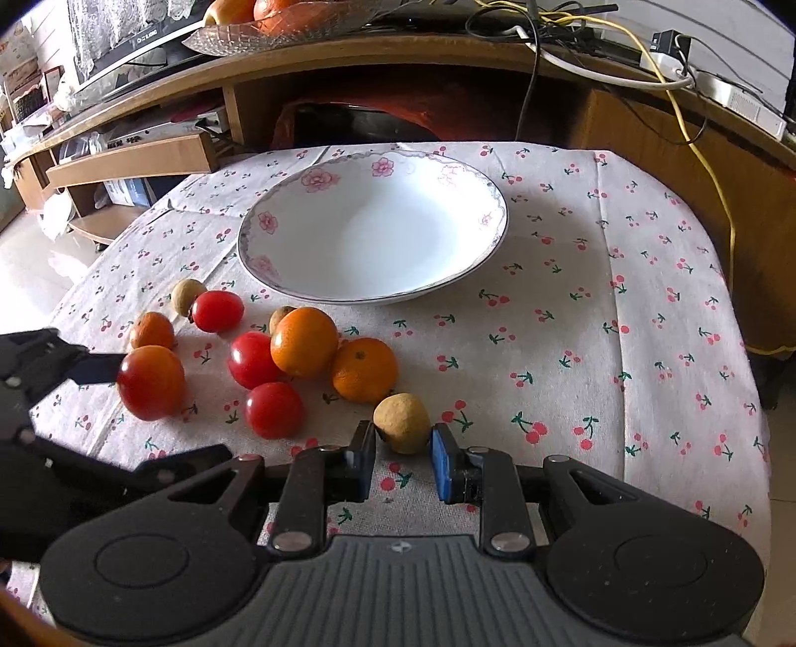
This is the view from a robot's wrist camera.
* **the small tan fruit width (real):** 2 cm
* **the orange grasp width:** 3 cm
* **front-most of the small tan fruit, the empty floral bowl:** the small tan fruit
